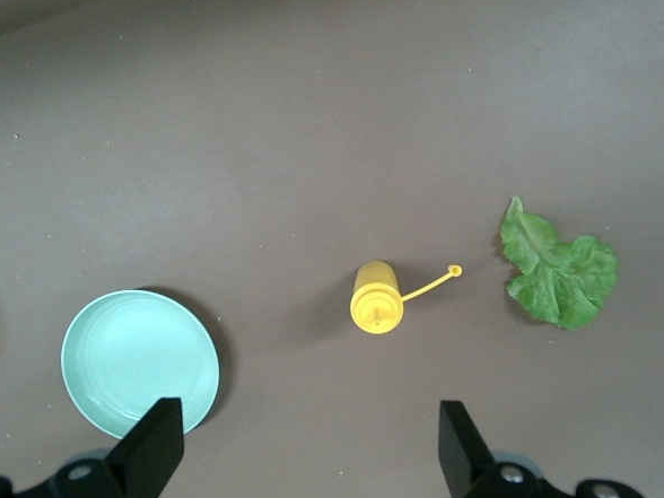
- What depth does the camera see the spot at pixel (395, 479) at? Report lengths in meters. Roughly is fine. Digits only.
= 0.56
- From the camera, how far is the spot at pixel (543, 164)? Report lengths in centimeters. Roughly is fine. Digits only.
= 50
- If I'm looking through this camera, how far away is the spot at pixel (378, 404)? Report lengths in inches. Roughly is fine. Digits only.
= 22
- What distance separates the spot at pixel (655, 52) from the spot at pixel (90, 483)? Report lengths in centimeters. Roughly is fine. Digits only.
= 62
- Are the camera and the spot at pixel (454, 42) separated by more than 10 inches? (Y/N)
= Y
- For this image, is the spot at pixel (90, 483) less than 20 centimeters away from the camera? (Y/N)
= Y
